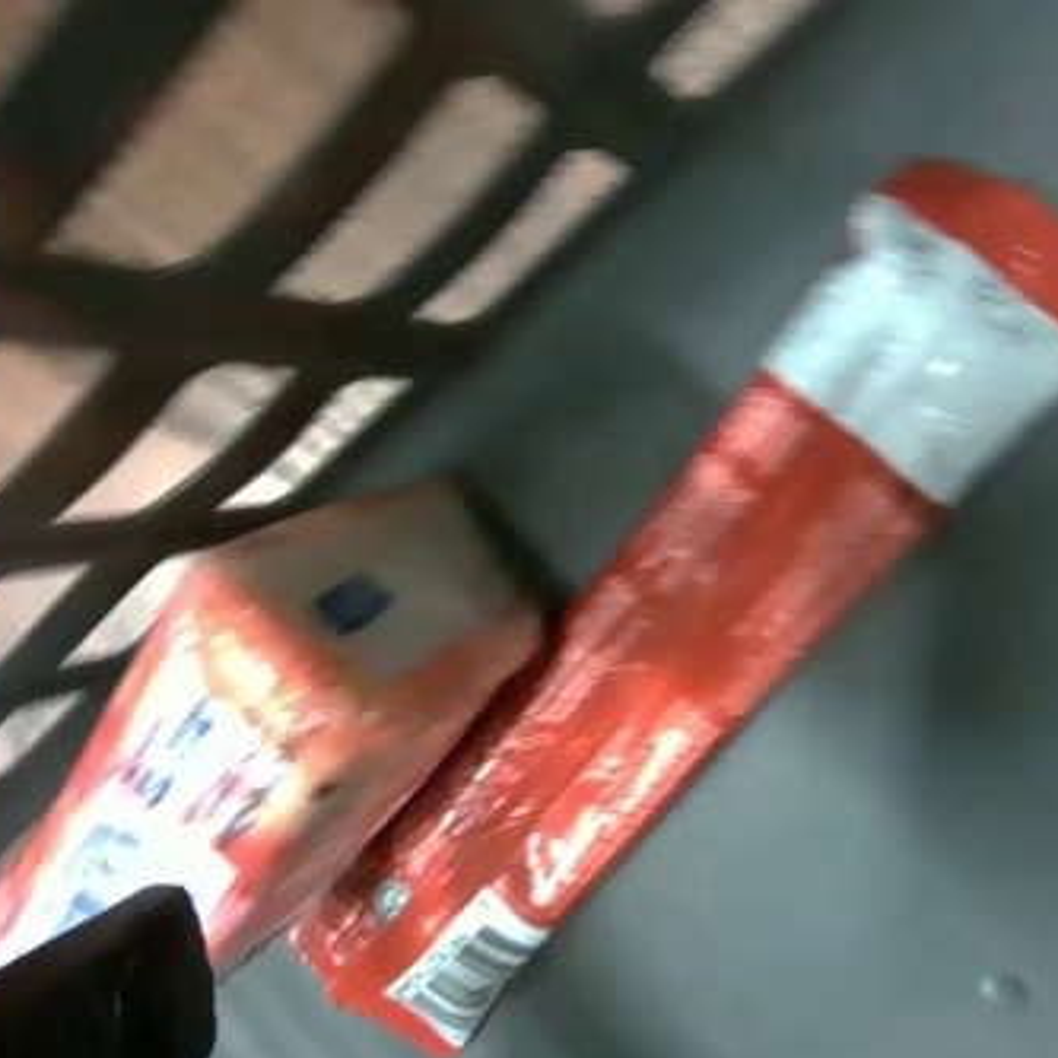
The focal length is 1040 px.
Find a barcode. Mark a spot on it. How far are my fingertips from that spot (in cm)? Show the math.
Where the fingertips would meet: pixel (658, 940), depth ≈ 9.5 cm
Barcode: pixel (487, 942), depth ≈ 15.4 cm
Ahead = object depth − fingertip depth = 15.4 − 9.5 = 5.9 cm
Right of the fingertips ≈ -2.6 cm
Down from the fingertips ≈ 2.1 cm
Total distance = √(ahead² + right² + down²) = √(5.9² + (-2.6)² + 2.1²) = 6.8 cm
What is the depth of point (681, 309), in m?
0.133
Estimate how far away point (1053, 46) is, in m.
0.117
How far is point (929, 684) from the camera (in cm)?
13.8
